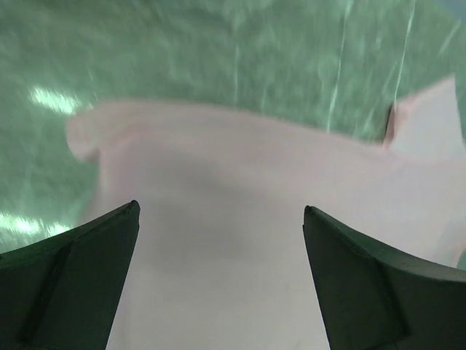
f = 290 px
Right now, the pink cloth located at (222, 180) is six inches from the gripper tips.
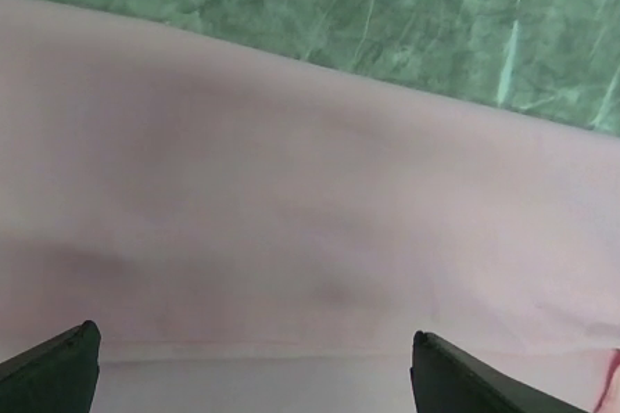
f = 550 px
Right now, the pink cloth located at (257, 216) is two inches from the gripper tips.
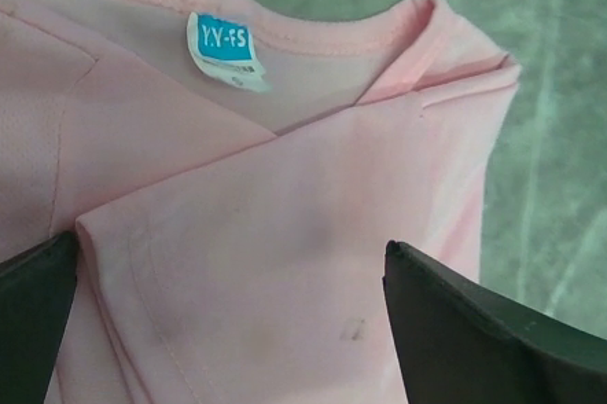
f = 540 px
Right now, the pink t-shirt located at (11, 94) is three inches from the gripper tips.
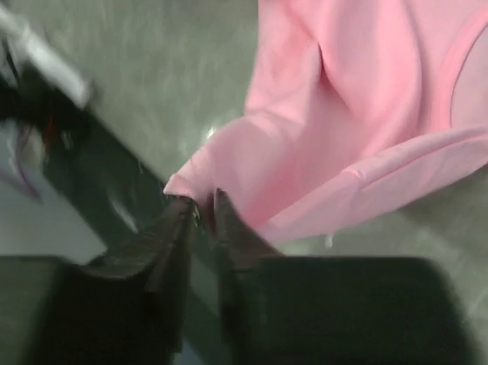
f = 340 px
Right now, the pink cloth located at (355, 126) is eight inches from the gripper tips.
